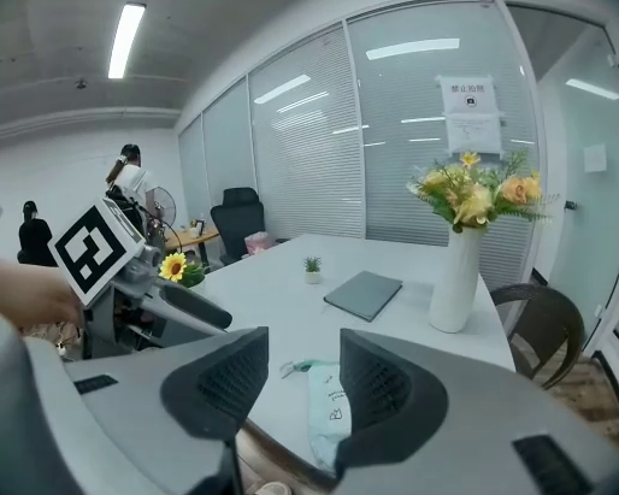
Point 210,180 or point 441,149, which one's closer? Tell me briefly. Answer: In the depth comparison of point 441,149 and point 210,180, the closer one is point 441,149.
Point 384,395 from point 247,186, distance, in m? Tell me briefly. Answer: A straight line from point 384,395 to point 247,186 would be 2.000 m long.
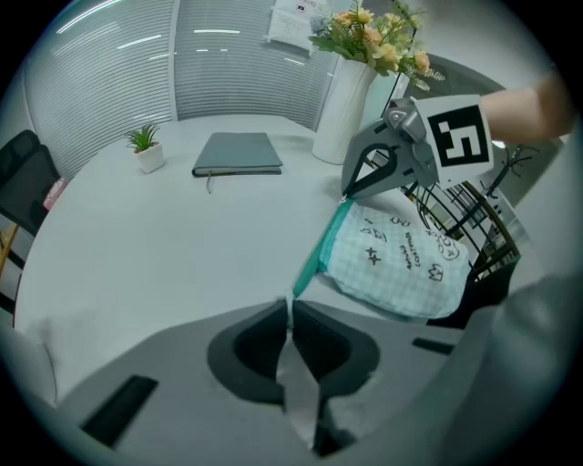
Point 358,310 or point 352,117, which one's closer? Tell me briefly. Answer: In the depth comparison of point 352,117 and point 358,310, the closer one is point 358,310.
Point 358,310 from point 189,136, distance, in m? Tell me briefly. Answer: A straight line from point 358,310 to point 189,136 would be 0.560 m long.
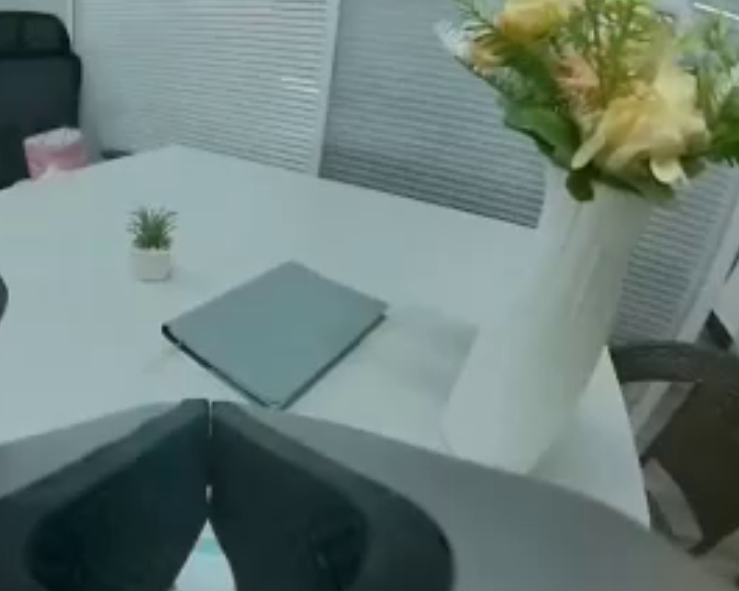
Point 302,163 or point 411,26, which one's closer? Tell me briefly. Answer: In the depth comparison of point 411,26 and point 302,163, the closer one is point 411,26.
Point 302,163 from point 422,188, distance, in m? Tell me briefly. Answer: A straight line from point 302,163 to point 422,188 would be 0.349 m long.
